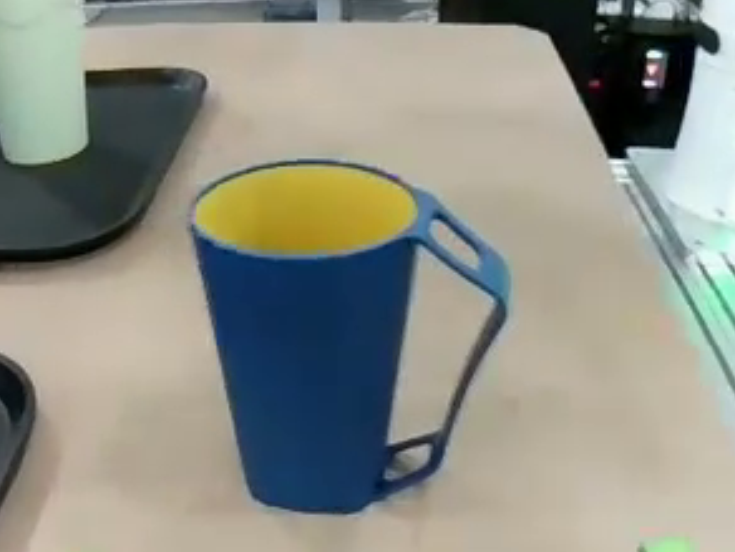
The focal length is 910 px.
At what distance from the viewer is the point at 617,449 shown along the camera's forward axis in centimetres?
36.9

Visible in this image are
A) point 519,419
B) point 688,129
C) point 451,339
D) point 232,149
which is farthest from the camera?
point 688,129

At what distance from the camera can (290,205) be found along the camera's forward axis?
336mm

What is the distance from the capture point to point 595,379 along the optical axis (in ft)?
1.356

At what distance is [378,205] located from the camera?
1.067 feet

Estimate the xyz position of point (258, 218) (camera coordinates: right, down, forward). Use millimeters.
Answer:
(-40, -21, 331)

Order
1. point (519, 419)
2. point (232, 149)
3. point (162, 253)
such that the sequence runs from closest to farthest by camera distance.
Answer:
point (519, 419)
point (162, 253)
point (232, 149)

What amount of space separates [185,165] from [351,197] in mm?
321

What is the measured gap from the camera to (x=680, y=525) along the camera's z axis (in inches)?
13.01

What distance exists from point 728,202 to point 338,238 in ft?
1.947

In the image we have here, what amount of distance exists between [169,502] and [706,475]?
0.218 meters

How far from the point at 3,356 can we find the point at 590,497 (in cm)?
28.4

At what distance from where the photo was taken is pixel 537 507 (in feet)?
1.114

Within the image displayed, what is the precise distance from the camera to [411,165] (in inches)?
24.67

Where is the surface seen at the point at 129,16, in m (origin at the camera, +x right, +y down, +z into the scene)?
(-1.209, -1.328, 4.427)

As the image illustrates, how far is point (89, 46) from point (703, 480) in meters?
0.775

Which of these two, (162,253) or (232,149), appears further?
(232,149)

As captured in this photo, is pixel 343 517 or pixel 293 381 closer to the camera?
pixel 293 381

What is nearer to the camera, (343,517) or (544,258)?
(343,517)

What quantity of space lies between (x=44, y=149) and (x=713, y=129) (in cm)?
58.9

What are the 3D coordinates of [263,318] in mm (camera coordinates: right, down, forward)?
(-33, 13, 285)

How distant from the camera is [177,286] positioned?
1.580 ft

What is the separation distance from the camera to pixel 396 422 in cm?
38.5
